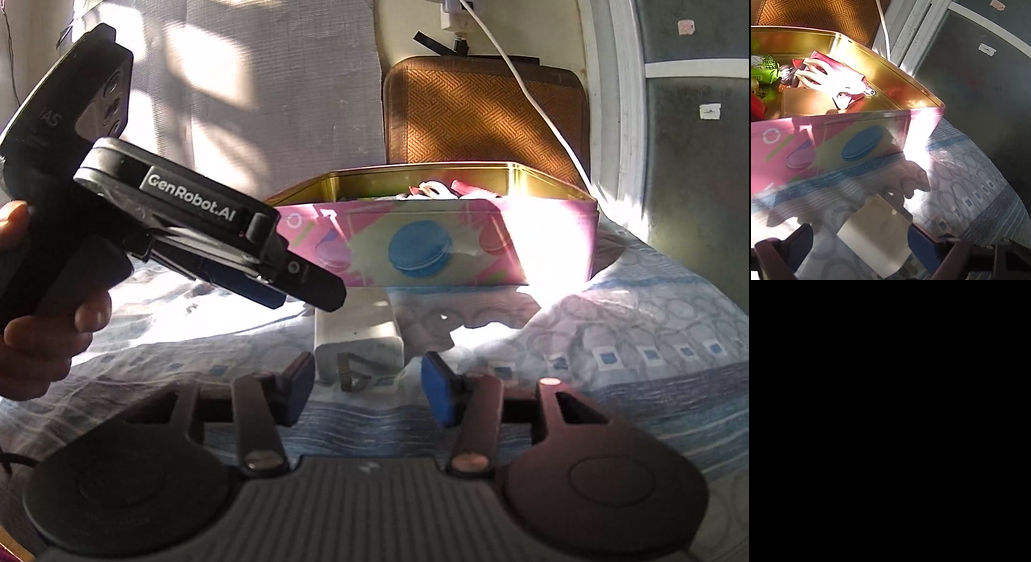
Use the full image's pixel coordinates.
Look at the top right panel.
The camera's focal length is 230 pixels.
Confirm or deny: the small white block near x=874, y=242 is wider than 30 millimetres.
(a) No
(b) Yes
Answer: (b)
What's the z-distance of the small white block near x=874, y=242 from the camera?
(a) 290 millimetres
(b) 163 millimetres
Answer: (b)
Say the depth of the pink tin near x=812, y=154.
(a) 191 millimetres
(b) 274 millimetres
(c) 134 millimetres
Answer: (a)
